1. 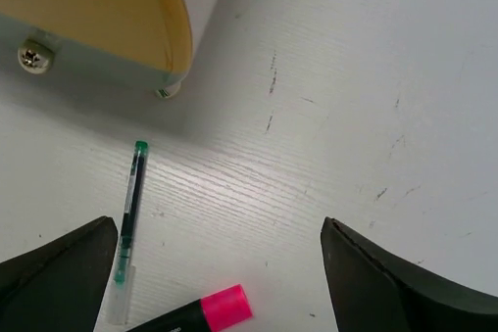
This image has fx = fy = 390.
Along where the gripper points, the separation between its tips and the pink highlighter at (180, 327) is 1.3 centimetres.
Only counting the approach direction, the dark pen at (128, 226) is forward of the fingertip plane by 8.1 centimetres.
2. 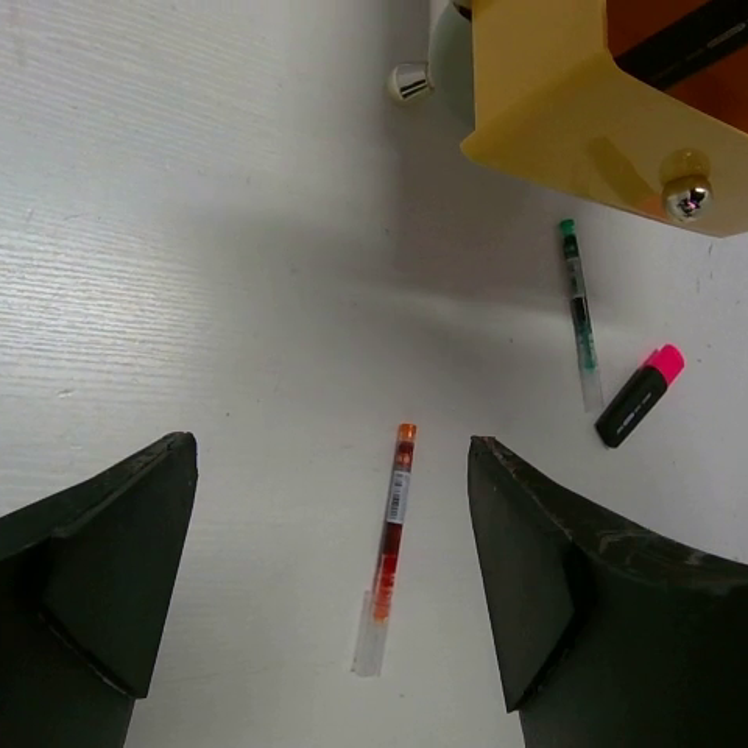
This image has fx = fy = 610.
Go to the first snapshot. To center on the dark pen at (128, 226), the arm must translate left.
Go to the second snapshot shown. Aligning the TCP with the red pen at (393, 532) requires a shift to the right.
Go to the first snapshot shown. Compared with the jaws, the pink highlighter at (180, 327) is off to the left.
